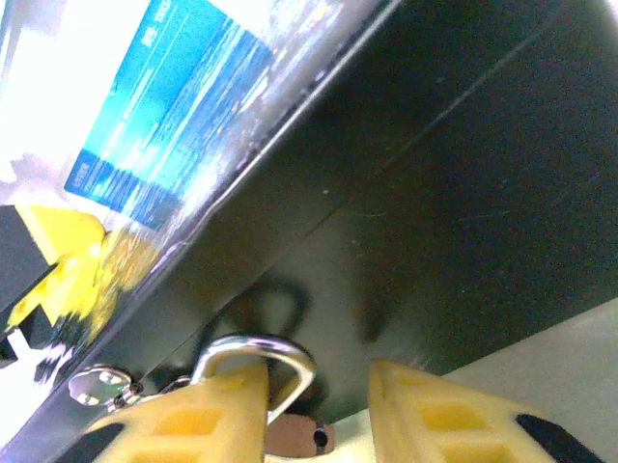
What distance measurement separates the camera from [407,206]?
59 millimetres

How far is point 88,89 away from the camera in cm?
21.2

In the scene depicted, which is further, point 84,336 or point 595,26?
point 84,336

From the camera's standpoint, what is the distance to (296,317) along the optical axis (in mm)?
77

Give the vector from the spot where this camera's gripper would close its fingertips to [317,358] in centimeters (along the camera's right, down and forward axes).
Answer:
(0.0, -0.6, -0.1)

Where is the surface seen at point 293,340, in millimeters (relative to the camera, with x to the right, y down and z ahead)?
(-4, 24, 82)

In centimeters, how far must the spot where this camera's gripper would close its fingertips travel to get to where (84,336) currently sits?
6.0

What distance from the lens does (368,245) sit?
65mm

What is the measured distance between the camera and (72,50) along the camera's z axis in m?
0.190

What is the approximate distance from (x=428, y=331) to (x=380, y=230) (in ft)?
0.125

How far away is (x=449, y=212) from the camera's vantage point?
0.201 ft

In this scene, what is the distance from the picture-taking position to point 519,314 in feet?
0.283

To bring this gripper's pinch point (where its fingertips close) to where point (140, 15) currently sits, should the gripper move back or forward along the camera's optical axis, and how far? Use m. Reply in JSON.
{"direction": "forward", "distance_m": 0.093}

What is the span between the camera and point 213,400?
0.072m

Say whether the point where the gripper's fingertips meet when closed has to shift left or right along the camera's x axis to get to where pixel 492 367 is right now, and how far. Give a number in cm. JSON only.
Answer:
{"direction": "right", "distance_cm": 4.6}

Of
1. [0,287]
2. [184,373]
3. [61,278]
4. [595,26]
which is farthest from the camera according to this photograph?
[61,278]

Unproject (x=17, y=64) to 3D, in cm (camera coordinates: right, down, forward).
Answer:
(-14.9, -8.5, 18.8)

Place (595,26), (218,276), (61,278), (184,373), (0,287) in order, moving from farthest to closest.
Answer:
(61,278), (0,287), (184,373), (218,276), (595,26)

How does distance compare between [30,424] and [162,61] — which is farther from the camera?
[162,61]

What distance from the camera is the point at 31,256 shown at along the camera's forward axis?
179 millimetres

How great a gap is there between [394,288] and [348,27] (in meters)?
0.049

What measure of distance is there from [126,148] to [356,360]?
22.8 centimetres

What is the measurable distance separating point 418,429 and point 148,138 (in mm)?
247

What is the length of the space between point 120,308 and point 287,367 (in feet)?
0.124

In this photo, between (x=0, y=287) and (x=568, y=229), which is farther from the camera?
(x=0, y=287)

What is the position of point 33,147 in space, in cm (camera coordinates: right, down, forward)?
(-17.5, -5.4, 23.4)

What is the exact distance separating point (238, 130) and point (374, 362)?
0.060m
